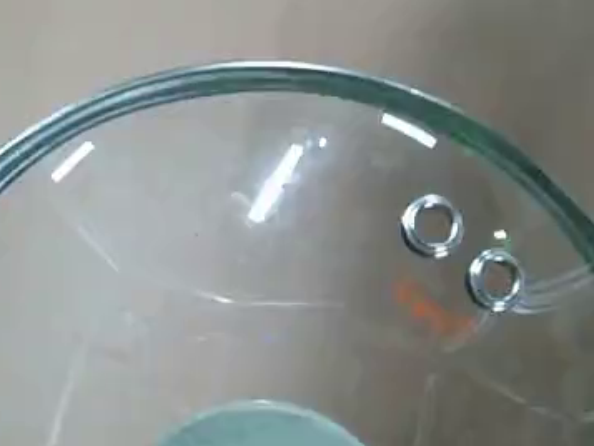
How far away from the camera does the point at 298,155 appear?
0.244 m

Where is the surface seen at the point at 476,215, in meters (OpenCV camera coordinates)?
(0.065, -0.002, 0.234)

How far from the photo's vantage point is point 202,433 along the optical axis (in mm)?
149

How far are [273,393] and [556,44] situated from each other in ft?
0.936

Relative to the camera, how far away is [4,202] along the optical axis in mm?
240

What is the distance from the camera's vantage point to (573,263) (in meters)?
0.218

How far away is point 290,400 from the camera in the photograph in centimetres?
31.4

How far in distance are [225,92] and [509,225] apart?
107 millimetres

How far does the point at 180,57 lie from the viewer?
0.429 metres

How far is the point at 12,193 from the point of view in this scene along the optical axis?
0.237 meters

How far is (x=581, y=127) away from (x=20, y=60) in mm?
367

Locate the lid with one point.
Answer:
(260, 273)

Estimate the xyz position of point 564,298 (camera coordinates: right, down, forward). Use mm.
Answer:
(95, 27, 227)

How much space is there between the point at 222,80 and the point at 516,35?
0.287m

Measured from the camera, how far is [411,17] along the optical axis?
0.424 m
